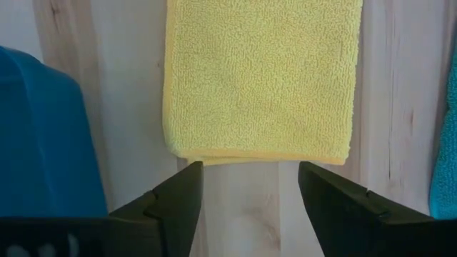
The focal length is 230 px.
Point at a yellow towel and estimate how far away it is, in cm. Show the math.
Pixel: (260, 54)
Edges: (164, 82), (355, 82)
Size in pixels = 355 − 164 = 191 px
True size ≈ 15.8 cm
Depth = focal length × true size / size in pixels = 230 × 15.8 / 191 = 19.0 cm
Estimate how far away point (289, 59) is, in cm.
18.8
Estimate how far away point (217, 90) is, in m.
0.180
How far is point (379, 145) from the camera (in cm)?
21.5
